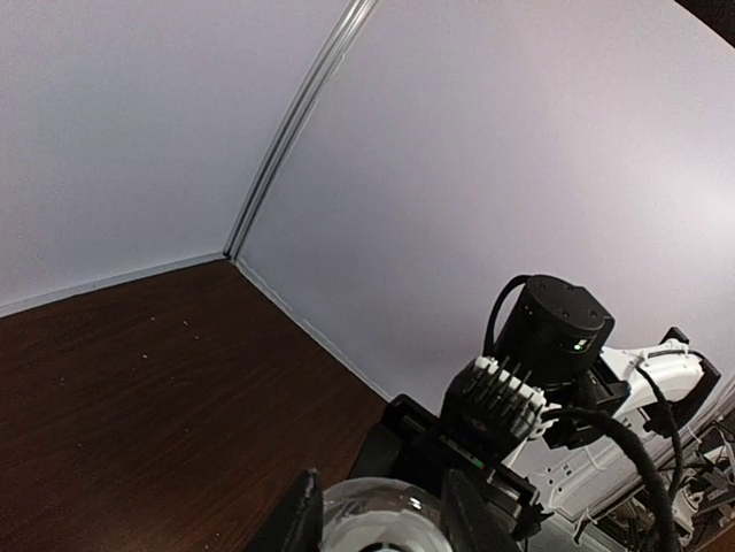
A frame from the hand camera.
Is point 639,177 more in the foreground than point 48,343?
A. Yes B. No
B
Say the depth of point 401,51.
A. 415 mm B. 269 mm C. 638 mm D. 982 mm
C
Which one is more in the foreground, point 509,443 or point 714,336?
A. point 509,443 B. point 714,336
A
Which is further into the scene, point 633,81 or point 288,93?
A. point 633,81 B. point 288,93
B
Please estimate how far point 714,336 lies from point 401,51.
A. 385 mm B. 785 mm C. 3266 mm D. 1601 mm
B
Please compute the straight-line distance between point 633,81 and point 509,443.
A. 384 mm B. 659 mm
B
